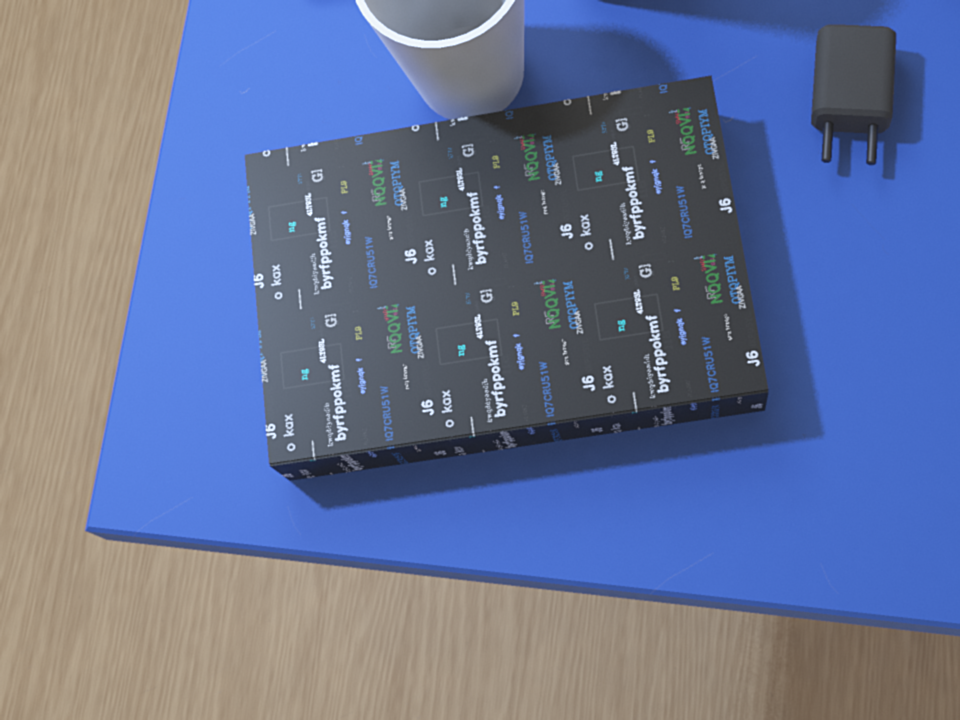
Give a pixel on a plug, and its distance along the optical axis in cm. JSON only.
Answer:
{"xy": [853, 83], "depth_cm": 64.2}

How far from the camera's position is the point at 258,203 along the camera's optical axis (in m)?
0.654

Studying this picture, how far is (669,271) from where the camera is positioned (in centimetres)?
61.9

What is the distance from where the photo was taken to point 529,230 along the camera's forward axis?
633 millimetres

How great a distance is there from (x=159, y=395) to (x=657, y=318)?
0.227 meters

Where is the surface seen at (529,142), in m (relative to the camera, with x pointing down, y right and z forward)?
(-0.094, 0.021, 0.644)

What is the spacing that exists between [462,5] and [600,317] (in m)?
0.168

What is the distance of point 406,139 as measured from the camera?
65.2 cm

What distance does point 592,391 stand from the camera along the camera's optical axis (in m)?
0.610

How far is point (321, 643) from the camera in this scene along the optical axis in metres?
1.438

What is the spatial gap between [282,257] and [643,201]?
0.157 meters

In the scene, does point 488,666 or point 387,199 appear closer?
point 387,199

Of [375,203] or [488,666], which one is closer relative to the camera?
[375,203]

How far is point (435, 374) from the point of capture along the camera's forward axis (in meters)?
0.621

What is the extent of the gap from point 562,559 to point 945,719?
84.7 centimetres

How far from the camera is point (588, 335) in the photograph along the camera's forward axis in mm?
617

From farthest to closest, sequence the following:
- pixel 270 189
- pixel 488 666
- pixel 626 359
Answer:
pixel 488 666, pixel 270 189, pixel 626 359

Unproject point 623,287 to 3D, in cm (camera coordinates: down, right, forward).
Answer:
(-3.0, 6.0, 62.0)
